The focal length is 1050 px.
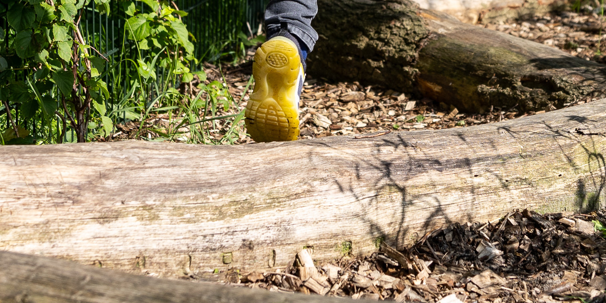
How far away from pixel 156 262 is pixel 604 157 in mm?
1313

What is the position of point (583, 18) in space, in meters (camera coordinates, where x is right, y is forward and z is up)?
(1.49, 5.51, 0.71)

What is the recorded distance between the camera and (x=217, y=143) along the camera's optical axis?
12.7ft

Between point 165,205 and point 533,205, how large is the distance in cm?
102

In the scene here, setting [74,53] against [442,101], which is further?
[442,101]

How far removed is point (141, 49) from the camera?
3959 mm

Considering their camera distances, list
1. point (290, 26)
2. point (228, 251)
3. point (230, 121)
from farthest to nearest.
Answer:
point (230, 121), point (290, 26), point (228, 251)

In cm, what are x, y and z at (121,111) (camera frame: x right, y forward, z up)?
(-67, 393, 15)

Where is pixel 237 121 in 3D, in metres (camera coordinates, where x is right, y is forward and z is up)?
(-0.24, 3.93, 0.11)

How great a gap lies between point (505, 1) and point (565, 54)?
1.48 m

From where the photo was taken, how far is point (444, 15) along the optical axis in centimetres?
464

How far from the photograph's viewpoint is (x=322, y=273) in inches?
102

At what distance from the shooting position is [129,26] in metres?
3.91

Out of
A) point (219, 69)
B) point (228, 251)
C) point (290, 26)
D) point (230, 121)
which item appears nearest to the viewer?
point (228, 251)

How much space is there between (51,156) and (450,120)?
215cm

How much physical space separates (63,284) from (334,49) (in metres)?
3.05

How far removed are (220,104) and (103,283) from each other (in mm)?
2425

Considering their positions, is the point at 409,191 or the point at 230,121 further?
the point at 230,121

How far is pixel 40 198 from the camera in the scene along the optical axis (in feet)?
7.53

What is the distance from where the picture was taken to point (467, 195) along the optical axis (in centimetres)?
278

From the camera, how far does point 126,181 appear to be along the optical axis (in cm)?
241

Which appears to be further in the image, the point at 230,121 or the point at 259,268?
the point at 230,121

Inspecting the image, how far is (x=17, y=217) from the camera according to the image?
2.26 m
